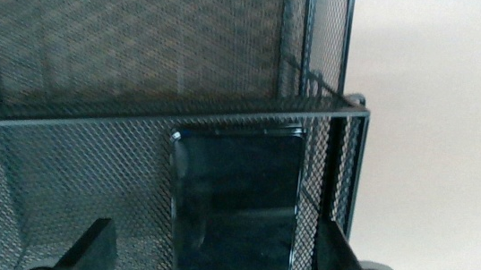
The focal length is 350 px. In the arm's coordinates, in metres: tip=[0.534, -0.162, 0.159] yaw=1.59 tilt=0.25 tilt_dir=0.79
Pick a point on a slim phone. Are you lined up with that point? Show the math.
Slim phone: pixel (237, 175)
Spot straight below the gripper: (214, 199)
Gap right in the picture: about 0.013 m
Gap up in the picture: about 0.014 m
Picture right, in the arm's axes = (cos(yaw), sin(yaw)) = (cos(1.59), sin(1.59)) = (-0.019, 1.000)
Picture up, in the arm's axes = (-sin(yaw), cos(yaw)) = (-1.000, -0.019)
Move = gap right * picture right + gap up * picture up = 0.013 * (-0.019, 1.000) + 0.014 * (-1.000, -0.019) = (-0.014, 0.013) m
Goal = tip + move = (0.534, -0.162) + (-0.014, 0.013) = (0.520, -0.149) m
Distance to move = sqrt((-0.014)^2 + 0.013^2) = 0.019 m
Lined up (within 0.02 m)? 0.019 < 0.02, so yes
